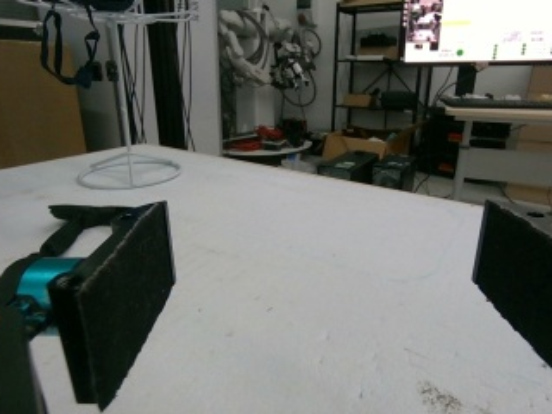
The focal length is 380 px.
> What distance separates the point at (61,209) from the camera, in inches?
13.7
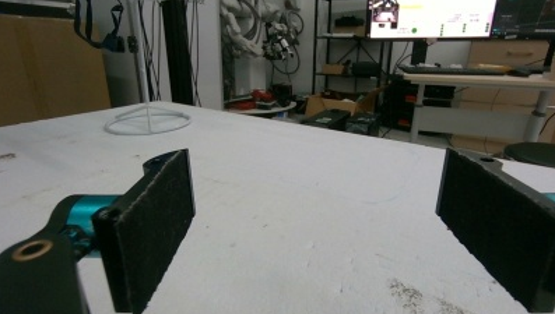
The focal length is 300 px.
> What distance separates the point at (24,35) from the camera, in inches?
62.0
